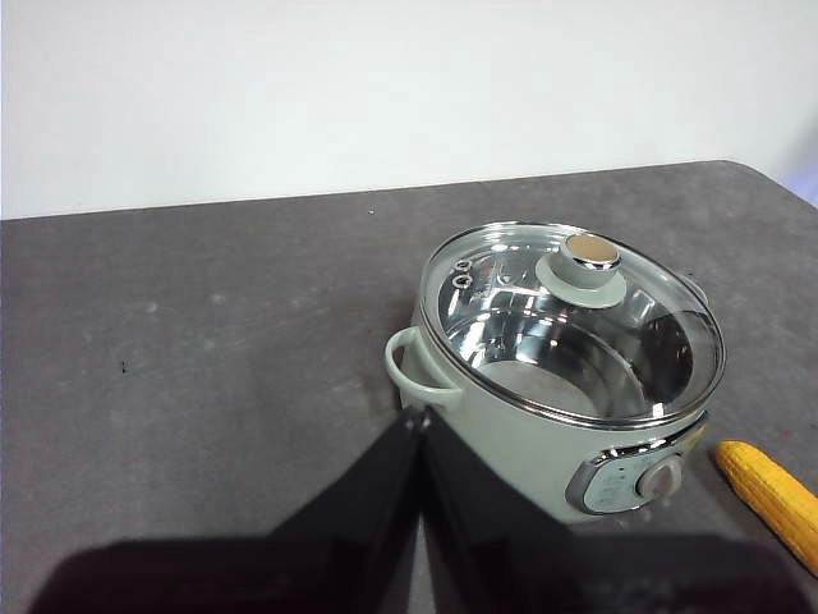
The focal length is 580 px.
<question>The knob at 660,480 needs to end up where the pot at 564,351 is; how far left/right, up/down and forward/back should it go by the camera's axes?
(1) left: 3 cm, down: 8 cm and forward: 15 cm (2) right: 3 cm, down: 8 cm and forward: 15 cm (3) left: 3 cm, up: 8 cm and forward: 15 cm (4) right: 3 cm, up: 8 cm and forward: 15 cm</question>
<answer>(3)</answer>
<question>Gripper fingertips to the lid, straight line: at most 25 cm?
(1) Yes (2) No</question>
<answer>(2)</answer>
